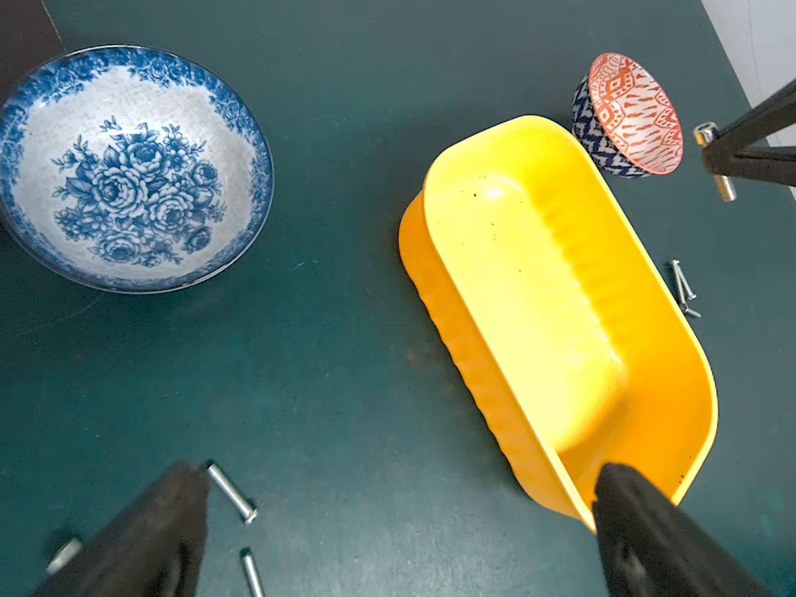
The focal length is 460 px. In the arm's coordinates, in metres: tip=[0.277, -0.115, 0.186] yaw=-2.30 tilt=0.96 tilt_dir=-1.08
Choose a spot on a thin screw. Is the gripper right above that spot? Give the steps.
Thin screw: at (244, 504)
Where the gripper would land: (259, 462)
Gap right in the picture ≈ -0.005 m
Gap up in the picture ≈ -0.018 m
Picture right, in the arm's axes = (cos(yaw), sin(yaw)) = (cos(-2.30), sin(-2.30)) = (-0.666, -0.746)
Picture up, in the arm's axes = (-sin(yaw), cos(yaw)) = (0.746, -0.666)
Move = gap right * picture right + gap up * picture up = -0.005 * (-0.666, -0.746) + (-0.018) * (0.746, -0.666) = (-0.010, 0.016) m
Goal = tip + move = (0.277, -0.115) + (-0.010, 0.016) = (0.267, -0.099) m
Length of the move = sqrt((-0.010)^2 + 0.016^2) = 0.019 m
Lined up (within 0.02 m)? 0.019 < 0.02, so yes
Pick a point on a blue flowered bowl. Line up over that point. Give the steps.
Blue flowered bowl: at (132, 166)
Where the gripper would land: (259, 462)
Gap right in the picture ≈ -0.086 m
Gap up in the picture ≈ 0.137 m
Picture right, in the arm's axes = (cos(yaw), sin(yaw)) = (cos(-2.30), sin(-2.30)) = (-0.666, -0.746)
Picture up, in the arm's axes = (-sin(yaw), cos(yaw)) = (0.746, -0.666)
Move = gap right * picture right + gap up * picture up = -0.086 * (-0.666, -0.746) + 0.137 * (0.746, -0.666) = (0.159, -0.027) m
Goal = tip + move = (0.277, -0.115) + (0.159, -0.027) = (0.436, -0.142) m
Length of the move = sqrt(0.159^2 + (-0.027)^2) = 0.161 m
Lined up before the move (within 0.02 m)? 0.161 >= 0.02, so no
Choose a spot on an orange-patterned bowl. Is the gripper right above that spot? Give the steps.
Orange-patterned bowl: at (646, 135)
Where the gripper would land: (259, 462)
Gap right in the picture ≈ 0.324 m
Gap up in the picture ≈ 0.264 m
Picture right, in the arm's axes = (cos(yaw), sin(yaw)) = (cos(-2.30), sin(-2.30)) = (-0.666, -0.746)
Picture up, in the arm's axes = (-sin(yaw), cos(yaw)) = (0.746, -0.666)
Move = gap right * picture right + gap up * picture up = 0.324 * (-0.666, -0.746) + 0.264 * (0.746, -0.666) = (-0.019, -0.418) m
Goal = tip + move = (0.277, -0.115) + (-0.019, -0.418) = (0.258, -0.533) m
Length of the move = sqrt((-0.019)^2 + (-0.418)^2) = 0.418 m
Lined up (within 0.02 m)? 0.418 >= 0.02, so no
